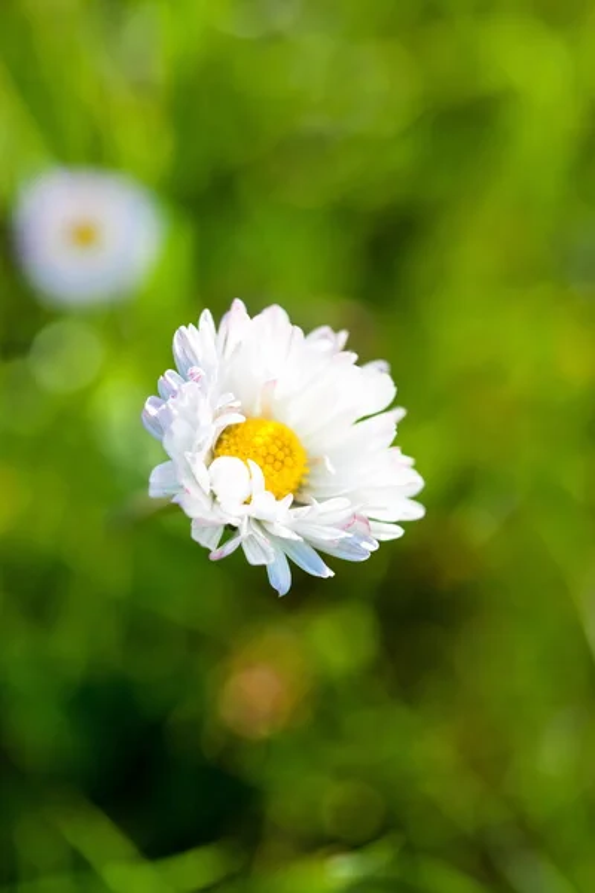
Can you estimate how wide the daisy flower at (280, 444) actually is? Reply in plain English. -> From the image, the width of the daisy flower at (280, 444) is estimated at 2cm.
Estimate the distance between the camera and the white petal at (305, 558). Reply in plain English. -> The white petal at (305, 558) is at a depth of 13cm.
